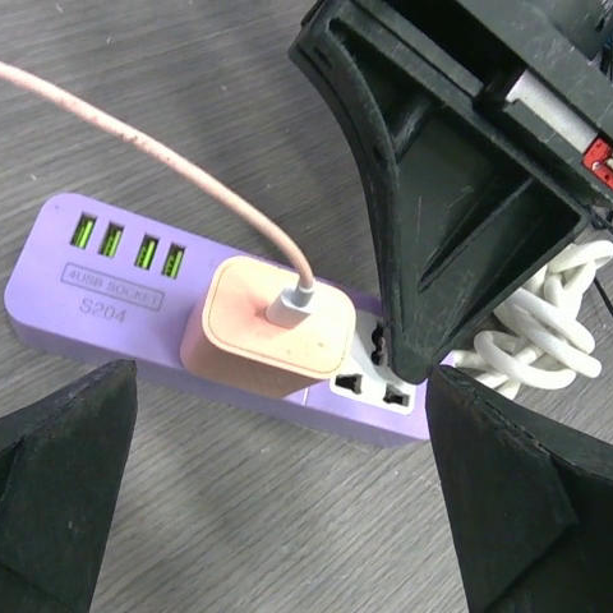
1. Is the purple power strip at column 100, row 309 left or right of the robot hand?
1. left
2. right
1
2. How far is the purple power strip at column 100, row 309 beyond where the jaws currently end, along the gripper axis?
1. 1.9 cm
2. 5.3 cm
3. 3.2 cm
3
